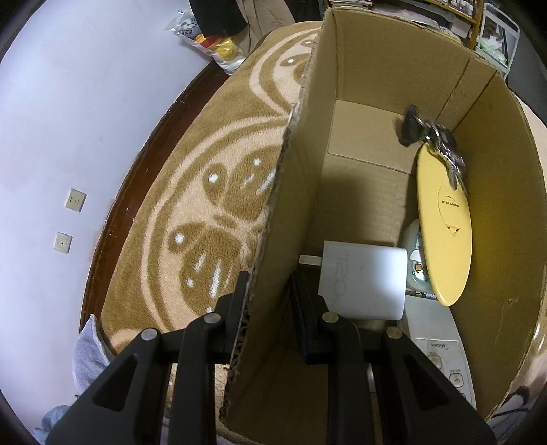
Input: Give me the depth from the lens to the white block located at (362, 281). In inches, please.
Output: 4.9 in.
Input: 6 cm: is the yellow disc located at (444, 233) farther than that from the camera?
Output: Yes.
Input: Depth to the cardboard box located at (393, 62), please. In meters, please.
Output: 0.111 m.
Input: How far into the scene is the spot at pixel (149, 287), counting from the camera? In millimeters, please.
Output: 217 mm.
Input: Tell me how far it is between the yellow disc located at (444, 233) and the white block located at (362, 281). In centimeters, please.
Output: 6.9 cm.
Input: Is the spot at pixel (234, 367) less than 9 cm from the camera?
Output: Yes.
